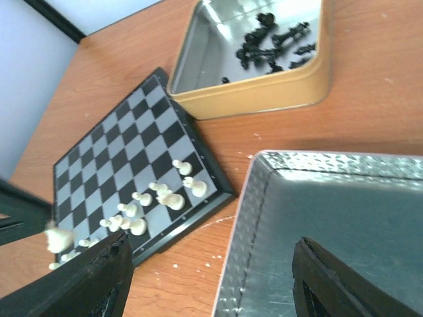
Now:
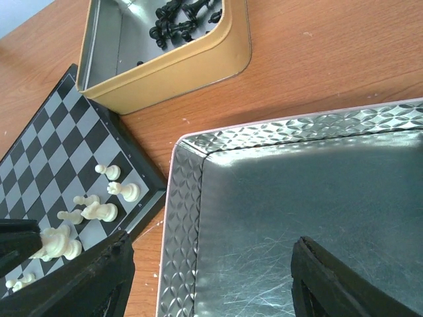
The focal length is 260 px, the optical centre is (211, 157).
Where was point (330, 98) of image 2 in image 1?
[401, 142]
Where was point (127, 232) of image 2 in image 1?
[191, 222]
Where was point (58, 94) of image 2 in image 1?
[141, 90]
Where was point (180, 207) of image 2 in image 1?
[247, 210]
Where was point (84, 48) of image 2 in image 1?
[178, 57]
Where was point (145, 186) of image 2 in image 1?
[213, 186]
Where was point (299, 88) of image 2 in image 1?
[372, 128]
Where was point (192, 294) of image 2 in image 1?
[242, 288]
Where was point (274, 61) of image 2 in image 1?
[351, 98]
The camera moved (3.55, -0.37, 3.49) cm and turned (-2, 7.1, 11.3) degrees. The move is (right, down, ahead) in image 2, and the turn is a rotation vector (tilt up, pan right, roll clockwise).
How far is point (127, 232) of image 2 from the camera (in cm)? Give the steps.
Same point in image 1: (191, 222)
Lens distortion: small
Corrected for the turn = (191, 222) rotated by (2, -7.1, -11.3) degrees = (171, 219)
Disparity in x = 171 - 127 = 44 px
Pixels from centre = 171 - 211 = -40 px
Depth = (focal length × move right - pixels from centre × move ahead) / disparity = (260 × 3.55 - (-40) × 3.49) / 44 = (923 - (-139.6)) / 44 = 1062.6 / 44 = 24.1 cm
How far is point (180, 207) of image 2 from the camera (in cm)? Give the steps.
Same point in image 1: (247, 210)
Lens distortion: small
Corrected for the turn = (247, 210) rotated by (2, -7.1, -11.3) degrees = (223, 195)
Disparity in x = 223 - 180 = 43 px
Pixels from centre = 223 - 211 = 12 px
Depth = (focal length × move right - pixels from centre × move ahead) / disparity = (260 × 3.55 - 12 × 3.49) / 43 = (923 - 41.88) / 43 = 881.12 / 43 = 20.5 cm
